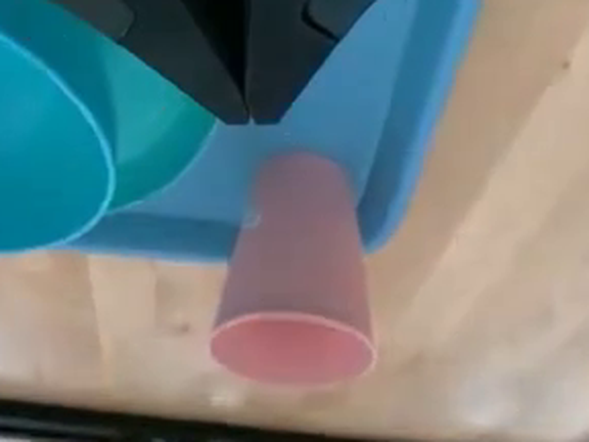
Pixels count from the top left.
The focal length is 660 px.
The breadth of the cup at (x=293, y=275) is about 0.069 metres.
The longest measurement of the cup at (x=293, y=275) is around 0.119 metres.
